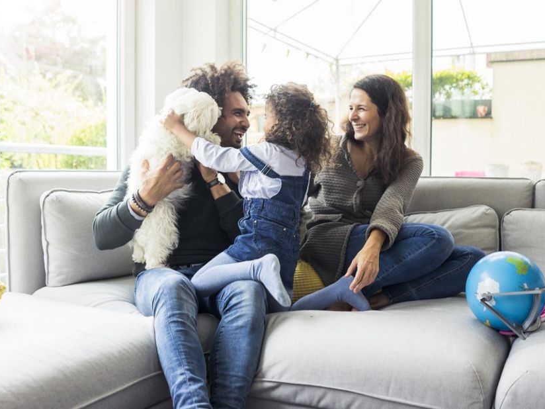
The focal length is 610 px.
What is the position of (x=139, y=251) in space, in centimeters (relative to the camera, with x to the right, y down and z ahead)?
(-43, 15, 197)

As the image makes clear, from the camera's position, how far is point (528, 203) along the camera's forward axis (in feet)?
7.65

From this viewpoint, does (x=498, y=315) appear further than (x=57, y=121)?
No

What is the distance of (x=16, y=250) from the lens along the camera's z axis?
82.1 inches

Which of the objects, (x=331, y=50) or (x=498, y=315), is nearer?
(x=498, y=315)

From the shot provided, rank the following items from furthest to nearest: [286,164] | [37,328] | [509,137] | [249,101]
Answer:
[509,137] > [249,101] > [286,164] > [37,328]

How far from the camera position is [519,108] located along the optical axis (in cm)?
279

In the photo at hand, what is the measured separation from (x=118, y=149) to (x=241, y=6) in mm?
1053

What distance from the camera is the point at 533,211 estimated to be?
7.39 feet

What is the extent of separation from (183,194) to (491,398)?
1.09m

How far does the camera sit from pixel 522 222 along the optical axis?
2225mm

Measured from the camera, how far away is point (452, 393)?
54.7 inches

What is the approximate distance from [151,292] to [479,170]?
1.80 m

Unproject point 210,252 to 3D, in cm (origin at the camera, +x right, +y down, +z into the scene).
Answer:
(-20, 16, 201)

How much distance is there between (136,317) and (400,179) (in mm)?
1036

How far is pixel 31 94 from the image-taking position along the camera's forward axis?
272cm

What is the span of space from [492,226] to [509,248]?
0.10 meters

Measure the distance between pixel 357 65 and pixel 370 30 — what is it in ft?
0.62

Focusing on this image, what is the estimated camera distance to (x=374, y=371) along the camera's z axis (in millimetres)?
1467

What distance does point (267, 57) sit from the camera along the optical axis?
3412 mm

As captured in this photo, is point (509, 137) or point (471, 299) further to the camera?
point (509, 137)

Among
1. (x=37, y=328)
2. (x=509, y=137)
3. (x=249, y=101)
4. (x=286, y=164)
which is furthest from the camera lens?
(x=509, y=137)

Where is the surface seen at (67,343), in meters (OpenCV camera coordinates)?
(-0.48, 0.33, 1.43)
